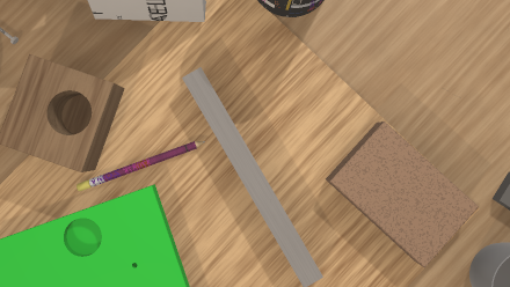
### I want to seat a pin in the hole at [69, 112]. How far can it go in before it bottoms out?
3.6cm

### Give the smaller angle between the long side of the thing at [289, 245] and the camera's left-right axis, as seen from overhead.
60 degrees

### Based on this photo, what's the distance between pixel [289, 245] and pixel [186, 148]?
12.2cm

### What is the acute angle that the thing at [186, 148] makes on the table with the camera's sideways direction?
20 degrees

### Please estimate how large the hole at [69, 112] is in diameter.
3.7cm

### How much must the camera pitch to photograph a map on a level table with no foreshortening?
1 degree

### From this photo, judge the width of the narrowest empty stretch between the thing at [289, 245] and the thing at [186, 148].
1.1cm

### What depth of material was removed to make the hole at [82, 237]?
0.8cm

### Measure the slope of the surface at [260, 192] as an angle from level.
0 degrees

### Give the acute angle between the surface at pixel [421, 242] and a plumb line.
90 degrees

